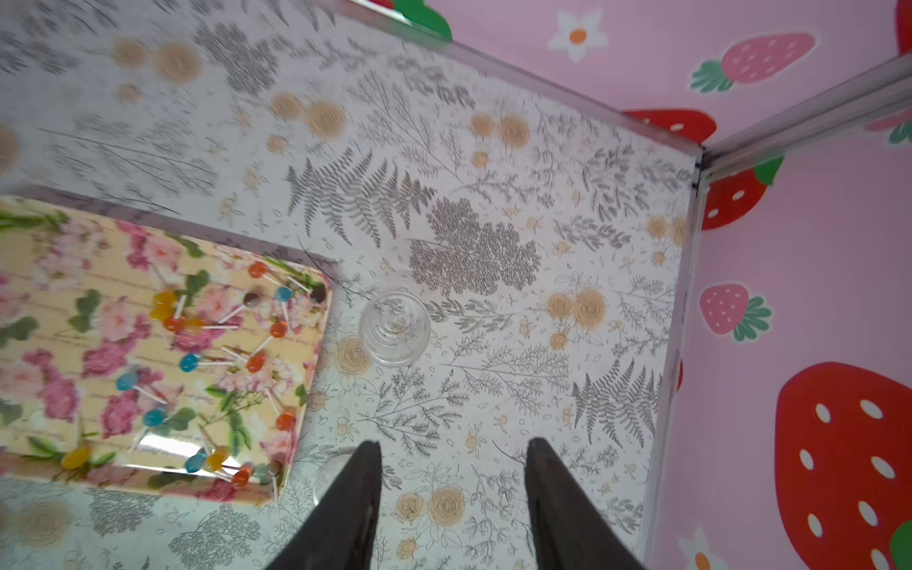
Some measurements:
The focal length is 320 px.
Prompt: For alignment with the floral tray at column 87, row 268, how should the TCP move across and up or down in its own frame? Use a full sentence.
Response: The alignment correction needed for the floral tray at column 87, row 268 in gripper coordinates is 13.4 in left and 1.4 in down.

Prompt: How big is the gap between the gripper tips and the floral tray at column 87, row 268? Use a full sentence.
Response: The straight-line distance between the gripper tips and the floral tray is 15.7 in.

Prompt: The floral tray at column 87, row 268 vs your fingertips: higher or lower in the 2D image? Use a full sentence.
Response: In the 2D image, the floral tray at column 87, row 268 appears higher than the fingertips.

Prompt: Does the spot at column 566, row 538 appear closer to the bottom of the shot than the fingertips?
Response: Yes.

